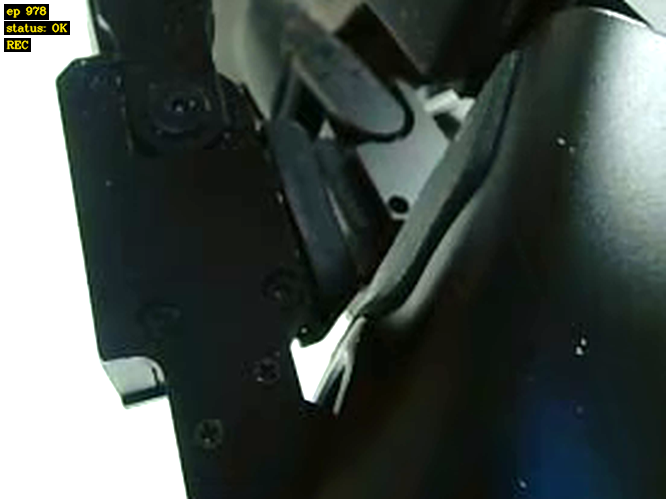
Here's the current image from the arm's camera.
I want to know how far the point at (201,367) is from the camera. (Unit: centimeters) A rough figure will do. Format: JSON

{"estimate_cm": 7}

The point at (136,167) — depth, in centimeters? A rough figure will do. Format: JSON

{"estimate_cm": 8}

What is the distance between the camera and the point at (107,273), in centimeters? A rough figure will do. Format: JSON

{"estimate_cm": 8}

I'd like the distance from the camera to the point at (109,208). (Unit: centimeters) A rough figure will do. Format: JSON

{"estimate_cm": 8}

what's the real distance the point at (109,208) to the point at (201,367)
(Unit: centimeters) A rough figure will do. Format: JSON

{"estimate_cm": 2}

